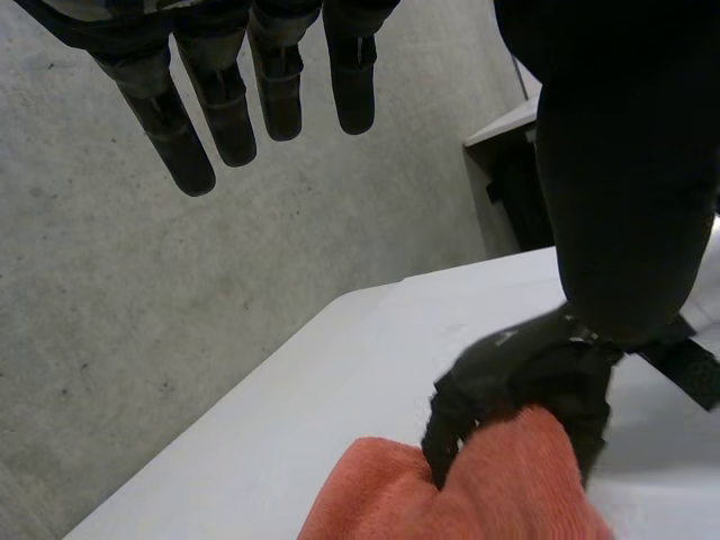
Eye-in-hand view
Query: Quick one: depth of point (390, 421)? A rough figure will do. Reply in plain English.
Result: Close to 47 centimeters.
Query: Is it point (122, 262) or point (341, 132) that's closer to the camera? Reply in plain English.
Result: Point (122, 262), by the look of it.
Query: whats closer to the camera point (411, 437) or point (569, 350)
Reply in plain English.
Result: Point (569, 350), I think.
